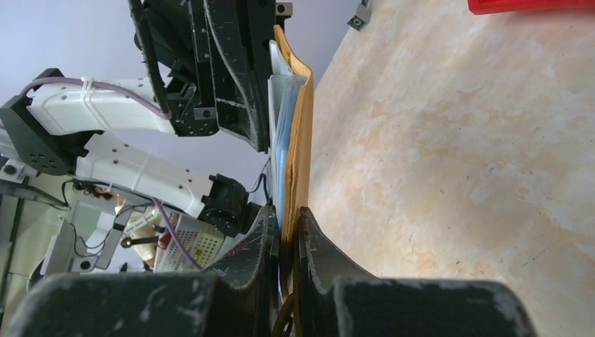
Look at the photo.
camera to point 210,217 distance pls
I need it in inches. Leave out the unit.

20.3

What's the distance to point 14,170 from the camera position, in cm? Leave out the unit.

71.3

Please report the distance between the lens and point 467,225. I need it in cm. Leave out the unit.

22.5

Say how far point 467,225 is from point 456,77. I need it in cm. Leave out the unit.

15.5

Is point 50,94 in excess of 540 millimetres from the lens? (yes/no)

No.

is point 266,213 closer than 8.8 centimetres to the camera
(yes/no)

No.

